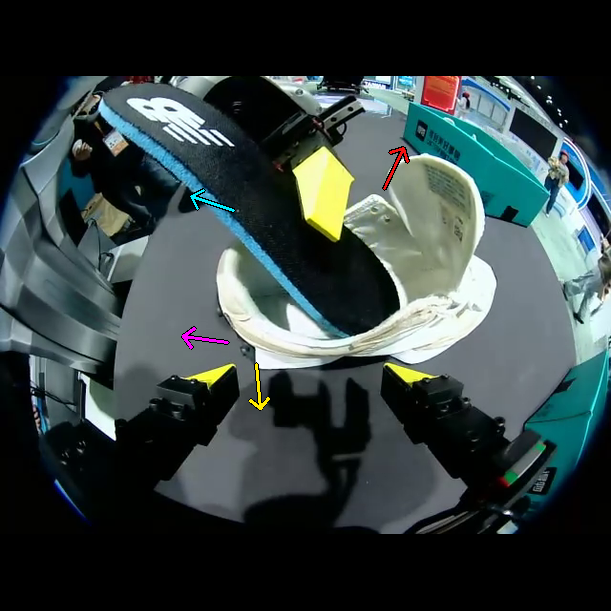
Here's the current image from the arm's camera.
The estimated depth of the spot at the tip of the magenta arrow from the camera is 20.8 cm.
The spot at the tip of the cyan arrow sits 33.5 cm from the camera.
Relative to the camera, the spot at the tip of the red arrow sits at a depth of 40.2 cm.
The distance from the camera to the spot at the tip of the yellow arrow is 17.3 cm.
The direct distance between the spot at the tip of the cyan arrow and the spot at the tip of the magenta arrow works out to 30.2 cm.
